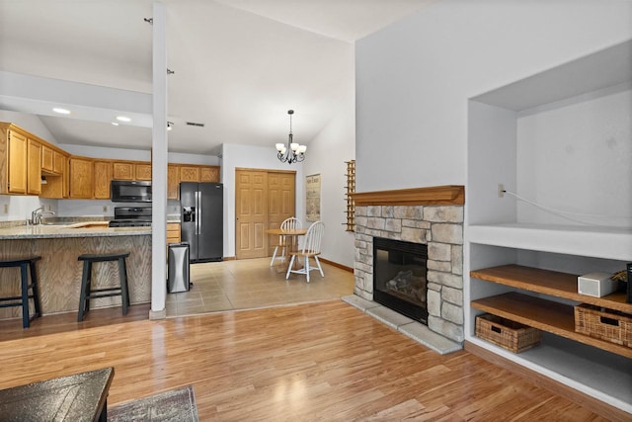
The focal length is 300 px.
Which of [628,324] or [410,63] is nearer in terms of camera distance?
[628,324]

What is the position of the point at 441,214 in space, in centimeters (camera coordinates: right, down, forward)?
(105, 3, 247)

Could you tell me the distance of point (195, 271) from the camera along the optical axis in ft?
16.8

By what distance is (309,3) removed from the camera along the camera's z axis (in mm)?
2816

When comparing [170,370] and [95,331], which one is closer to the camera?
[170,370]

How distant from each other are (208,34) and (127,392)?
342 cm

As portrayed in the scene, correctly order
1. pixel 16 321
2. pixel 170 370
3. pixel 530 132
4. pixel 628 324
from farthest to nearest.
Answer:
1. pixel 16 321
2. pixel 530 132
3. pixel 170 370
4. pixel 628 324

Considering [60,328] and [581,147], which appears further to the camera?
[60,328]

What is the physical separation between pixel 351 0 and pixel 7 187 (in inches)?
167

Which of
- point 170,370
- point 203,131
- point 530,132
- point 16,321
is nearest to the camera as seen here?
point 170,370

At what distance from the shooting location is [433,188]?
8.00 ft

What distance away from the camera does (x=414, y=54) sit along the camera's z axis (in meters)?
2.78

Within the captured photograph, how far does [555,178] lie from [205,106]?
4661 millimetres

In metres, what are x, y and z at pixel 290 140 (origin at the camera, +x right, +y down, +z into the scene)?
(-0.44, -1.23, 5.23)

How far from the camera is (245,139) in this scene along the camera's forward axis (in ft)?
19.9

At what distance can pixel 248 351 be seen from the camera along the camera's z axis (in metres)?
2.29

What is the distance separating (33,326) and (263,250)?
4080 mm

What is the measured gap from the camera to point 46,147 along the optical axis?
4.45 meters

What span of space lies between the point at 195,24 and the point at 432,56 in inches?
96.3

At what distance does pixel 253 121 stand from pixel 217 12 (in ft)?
7.77

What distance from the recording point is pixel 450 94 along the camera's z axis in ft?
7.97

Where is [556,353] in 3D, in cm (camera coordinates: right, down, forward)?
(164, 97, 203)

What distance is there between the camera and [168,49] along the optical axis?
3.55 m
